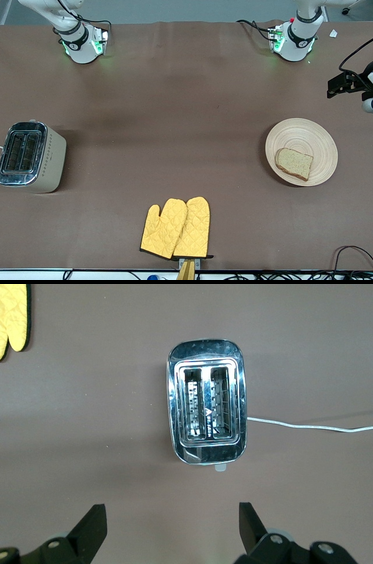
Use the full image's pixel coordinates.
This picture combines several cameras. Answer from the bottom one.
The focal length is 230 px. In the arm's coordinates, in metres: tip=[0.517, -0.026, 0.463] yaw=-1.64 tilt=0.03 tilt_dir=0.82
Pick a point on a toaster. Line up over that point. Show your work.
Toaster: pixel (207, 409)
Spot straight below the gripper: (184, 440)
Gap right in the picture ≈ 0.046 m
Gap up in the picture ≈ 0.062 m
Picture right, in the arm's axes = (cos(yaw), sin(yaw)) = (cos(-1.64), sin(-1.64)) = (-0.069, -0.998)
Picture up, in the arm's axes = (-sin(yaw), cos(yaw)) = (0.998, -0.069)
Move = gap right × picture right + gap up × picture up = 0.046 × (-0.069, -0.998) + 0.062 × (0.998, -0.069) = (0.059, -0.050) m
Goal = tip + move = (0.517, -0.026) + (0.059, -0.050) = (0.576, -0.076) m
Length of the move = √(0.059² + (-0.050)²) = 0.077 m
Lined up before the move (within 0.02 m)? 0.077 ≥ 0.02, so no
